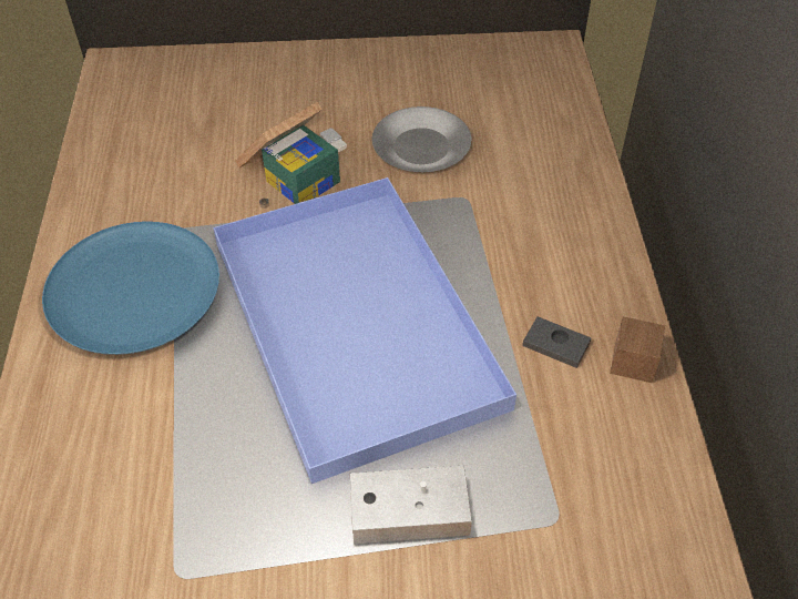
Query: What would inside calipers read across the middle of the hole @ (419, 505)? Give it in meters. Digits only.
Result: 0.009
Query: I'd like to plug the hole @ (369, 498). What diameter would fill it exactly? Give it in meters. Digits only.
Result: 0.013
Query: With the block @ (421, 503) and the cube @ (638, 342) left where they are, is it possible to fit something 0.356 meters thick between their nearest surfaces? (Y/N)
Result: N
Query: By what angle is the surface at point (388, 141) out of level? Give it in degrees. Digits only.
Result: 27
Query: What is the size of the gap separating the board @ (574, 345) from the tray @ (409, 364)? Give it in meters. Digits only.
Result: 0.051
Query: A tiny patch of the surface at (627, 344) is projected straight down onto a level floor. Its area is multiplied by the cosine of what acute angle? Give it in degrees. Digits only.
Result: 1
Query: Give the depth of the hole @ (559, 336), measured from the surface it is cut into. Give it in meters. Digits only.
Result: 0.009
